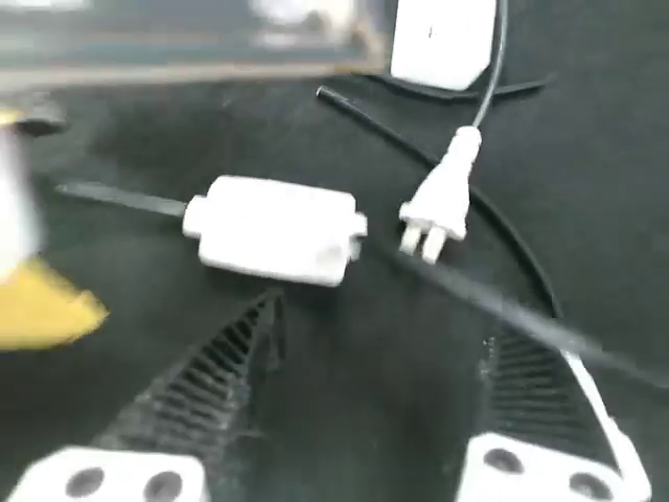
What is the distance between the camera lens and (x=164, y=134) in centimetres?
17.0

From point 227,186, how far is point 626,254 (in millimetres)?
148

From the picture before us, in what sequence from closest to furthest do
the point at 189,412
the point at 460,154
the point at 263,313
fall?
the point at 189,412, the point at 263,313, the point at 460,154

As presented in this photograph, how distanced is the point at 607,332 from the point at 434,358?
0.217ft

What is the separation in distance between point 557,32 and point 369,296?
0.12m

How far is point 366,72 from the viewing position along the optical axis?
0.569 feet

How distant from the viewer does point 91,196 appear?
0.17 metres

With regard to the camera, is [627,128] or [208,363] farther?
[627,128]

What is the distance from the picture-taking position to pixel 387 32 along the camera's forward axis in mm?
173

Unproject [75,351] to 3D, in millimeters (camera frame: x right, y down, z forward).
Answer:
(-90, 38, 170)

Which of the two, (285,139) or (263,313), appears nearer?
(263,313)

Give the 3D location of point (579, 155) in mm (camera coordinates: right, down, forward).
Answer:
(93, -33, 178)

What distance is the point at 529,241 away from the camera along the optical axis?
177 millimetres

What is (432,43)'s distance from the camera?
15.9cm

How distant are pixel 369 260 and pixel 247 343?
75mm

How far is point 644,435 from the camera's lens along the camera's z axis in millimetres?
179

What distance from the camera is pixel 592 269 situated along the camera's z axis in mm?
178

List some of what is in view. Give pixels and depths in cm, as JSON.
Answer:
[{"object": "black bench", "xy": [606, 126], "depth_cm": 17.8}, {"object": "loose two-prong plug", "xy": [439, 204], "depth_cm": 15.8}, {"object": "white outlet socket", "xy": [277, 231], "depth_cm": 14.7}]
